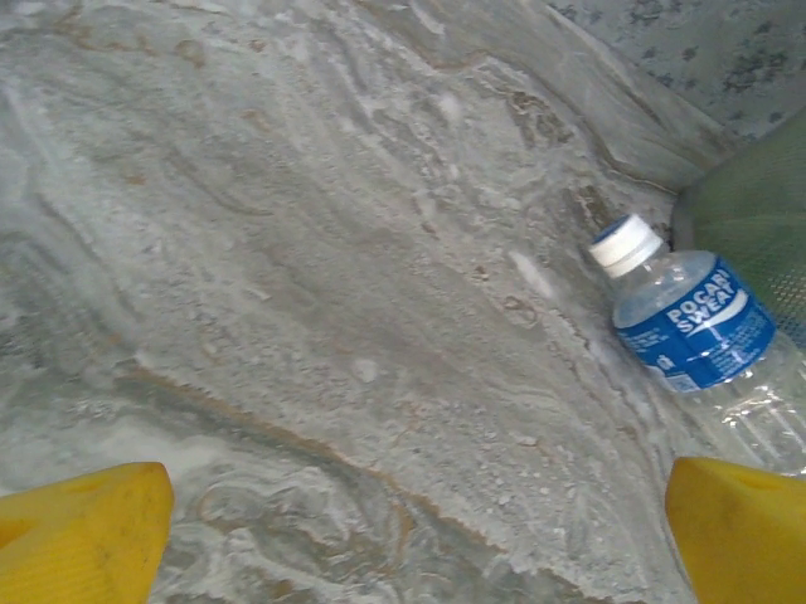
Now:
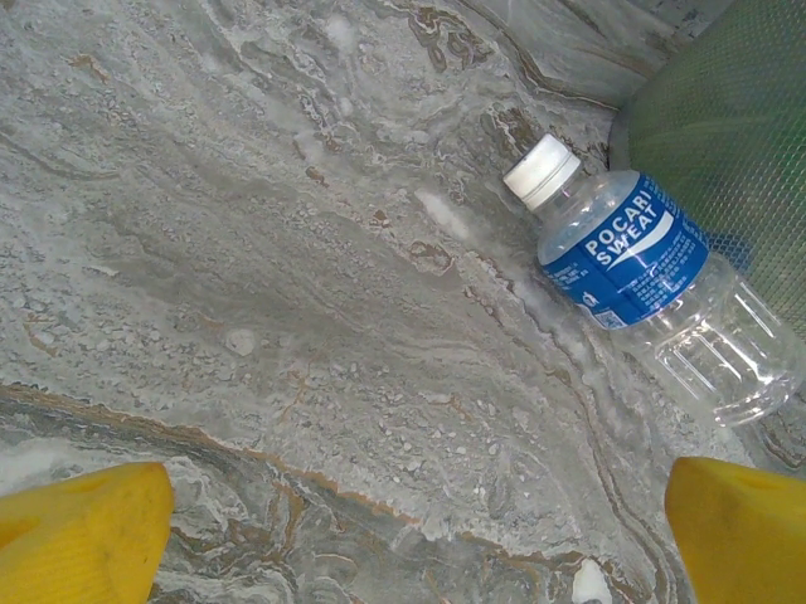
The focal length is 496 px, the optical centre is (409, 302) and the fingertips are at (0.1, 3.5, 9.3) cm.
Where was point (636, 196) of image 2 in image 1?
[715, 274]
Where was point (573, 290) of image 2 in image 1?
[648, 353]
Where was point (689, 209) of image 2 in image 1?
[755, 290]
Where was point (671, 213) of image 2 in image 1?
[745, 291]
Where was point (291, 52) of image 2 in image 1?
[411, 121]
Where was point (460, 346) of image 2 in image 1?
[544, 394]
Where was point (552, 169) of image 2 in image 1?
[637, 244]
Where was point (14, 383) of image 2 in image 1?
[184, 384]
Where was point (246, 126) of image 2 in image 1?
[374, 181]
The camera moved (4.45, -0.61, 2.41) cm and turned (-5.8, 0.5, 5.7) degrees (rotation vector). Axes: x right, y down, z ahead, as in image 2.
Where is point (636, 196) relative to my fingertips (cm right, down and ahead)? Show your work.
Same point in image 1: (715, 274)
Lens distortion: small
Without the rotation = (715, 274) rotated by (5.8, -0.5, -5.7) degrees = (706, 193)
Parallax in x = 706 - 636 = 70 px
Pixels from centre = 706 - 409 = 297 px
Depth = (focal length · move right - pixels from centre · move ahead) / parallax = (496 · 4.45 - 297 · 2.41) / 70 = (2207.2 - 715.77) / 70 = 1491.43 / 70 = 21.3 cm
Right of the camera ≈ 9.9 cm
Down from the camera ≈ -4.6 cm
From the fingertips = (right, down, depth) - fingertips = (9.9, -4.6, 21.3) - (0.1, 3.5, 9.3) = (9.8, -8.1, 12.0) cm
Would closing now pinch that exact spot? no
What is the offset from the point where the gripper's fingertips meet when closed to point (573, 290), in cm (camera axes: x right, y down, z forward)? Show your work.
Same point in image 1: (648, 353)
Lens distortion: small
Without the rotation = (648, 353) rotated by (5.8, -0.5, -5.7) degrees = (643, 279)
Parallax in x = 643 - 573 = 70 px
Pixels from centre = 643 - 409 = 234 px
Depth = (focal length · move right - pixels from centre · move ahead) / parallax = (496 · 4.45 - 234 · 2.41) / 70 = (2207.2 - 563.94) / 70 = 1643.26 / 70 = 23.5 cm
Right of the camera = (x - centre x) · depth / focal length = (573 - 409) · 23.5 / 496 = 7.8 cm
Down from the camera = (y - centre y) · depth / focal length = (290 - 302) · 23.5 / 496 = -0.6 cm
From the fingertips = (right, down, depth) - fingertips = (7.8, -0.6, 23.5) - (0.1, 3.5, 9.3) = (7.7, -4.1, 14.2) cm
Would closing now pinch that exact spot? no
